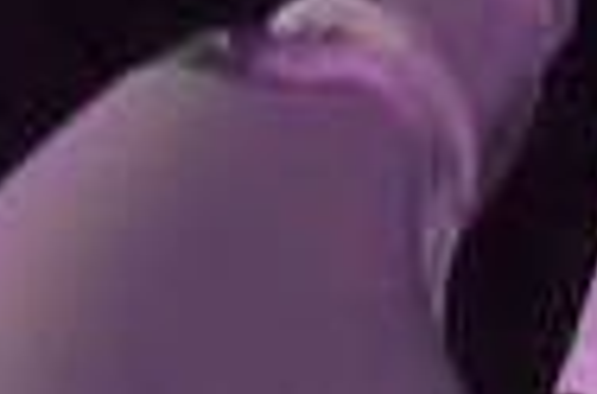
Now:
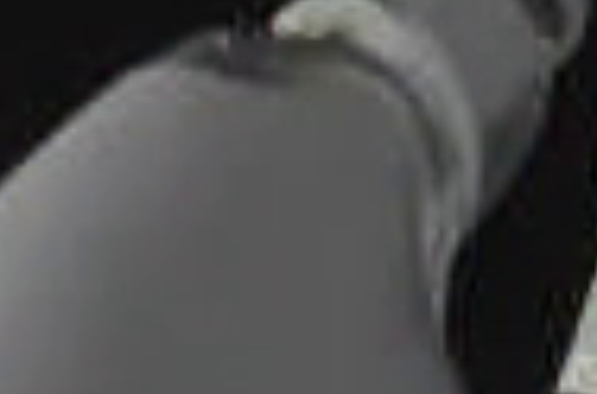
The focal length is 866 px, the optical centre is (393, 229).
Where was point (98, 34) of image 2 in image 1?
out of view
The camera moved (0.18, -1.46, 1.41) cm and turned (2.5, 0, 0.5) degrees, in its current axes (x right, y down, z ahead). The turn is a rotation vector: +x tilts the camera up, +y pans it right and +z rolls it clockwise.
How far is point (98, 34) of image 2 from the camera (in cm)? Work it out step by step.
In image 1: out of view, so can't triangulate
Depth ≈ 67.8 cm
